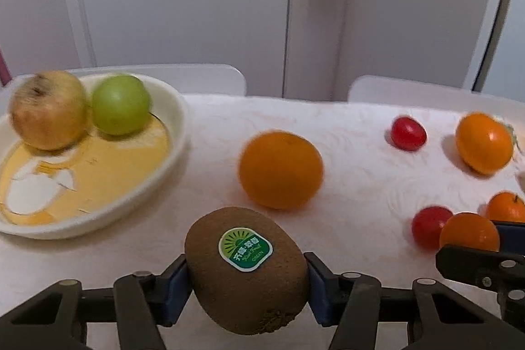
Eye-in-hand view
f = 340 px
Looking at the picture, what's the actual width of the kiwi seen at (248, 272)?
4.4 centimeters
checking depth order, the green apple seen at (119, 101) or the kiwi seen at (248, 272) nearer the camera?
The kiwi
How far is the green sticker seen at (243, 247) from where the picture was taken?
12.7 centimeters
